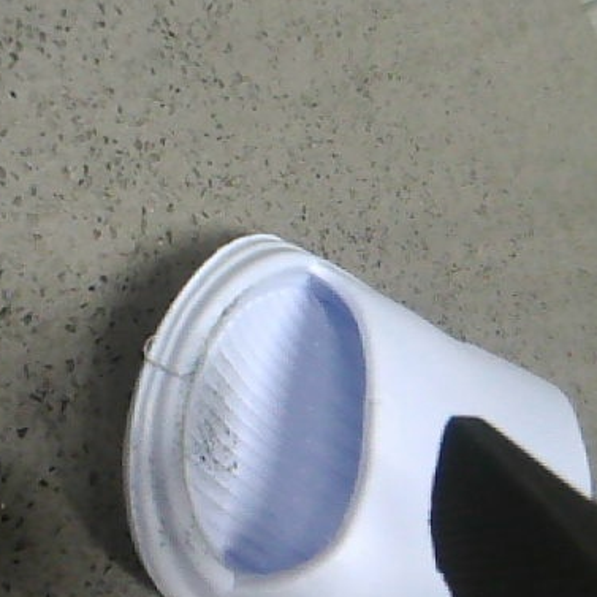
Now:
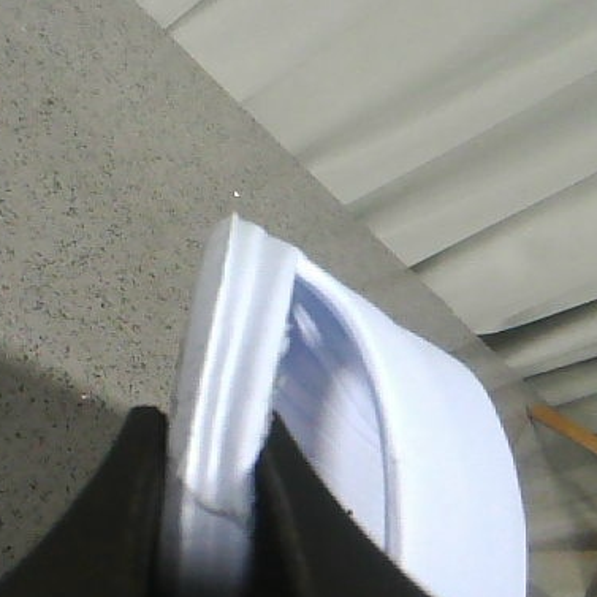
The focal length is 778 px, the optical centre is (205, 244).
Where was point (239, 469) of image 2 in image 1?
moved
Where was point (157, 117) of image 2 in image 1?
[568, 112]
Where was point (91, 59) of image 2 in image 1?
[520, 28]
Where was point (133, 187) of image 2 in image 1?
[539, 193]
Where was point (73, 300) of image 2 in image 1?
[472, 319]
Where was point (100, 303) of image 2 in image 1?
[495, 328]
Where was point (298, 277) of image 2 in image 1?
moved
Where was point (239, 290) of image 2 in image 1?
moved
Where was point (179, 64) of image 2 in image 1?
[595, 51]
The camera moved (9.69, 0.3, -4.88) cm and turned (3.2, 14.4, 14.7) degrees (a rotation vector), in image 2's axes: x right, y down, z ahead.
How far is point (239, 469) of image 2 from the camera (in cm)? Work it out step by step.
In image 1: it moved, so can't triangulate
Depth ≈ 9.6 cm
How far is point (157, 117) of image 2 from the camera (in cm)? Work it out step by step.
In image 1: (568, 112)
Lens distortion: small
With the camera's turn undone = (568, 112) rotated by (-3.2, -14.4, -14.7) degrees = (315, 107)
Disparity in x = 315 − 157 = 158 px
Pixels from centre = 315 − 205 = 110 px
Depth = (focal length × move right − pixels from centre × move ahead) ÷ disparity = (778 × 9.69 − 110 × (-4.88)) ÷ 158 = (7538.82 − (-536.8)) ÷ 158 = 8075.62 ÷ 158 = 51.1 cm
